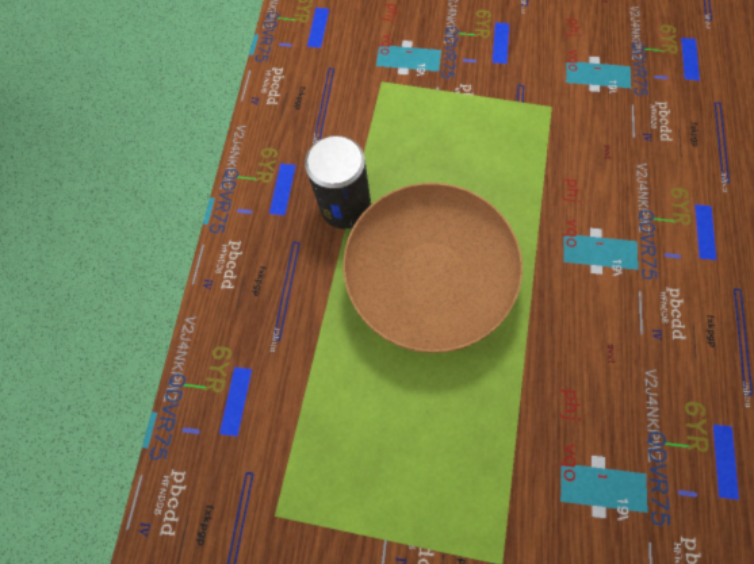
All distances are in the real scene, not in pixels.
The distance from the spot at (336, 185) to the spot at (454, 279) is 18.9 cm.
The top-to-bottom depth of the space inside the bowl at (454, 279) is 5.8 cm.
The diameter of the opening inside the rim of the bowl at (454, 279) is 19.7 cm.
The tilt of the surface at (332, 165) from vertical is 90°.
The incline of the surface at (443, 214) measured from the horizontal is 36°.
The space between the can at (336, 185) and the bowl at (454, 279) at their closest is 1.2 cm.
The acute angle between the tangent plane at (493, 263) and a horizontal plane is 34°.
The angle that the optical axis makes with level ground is 72°.
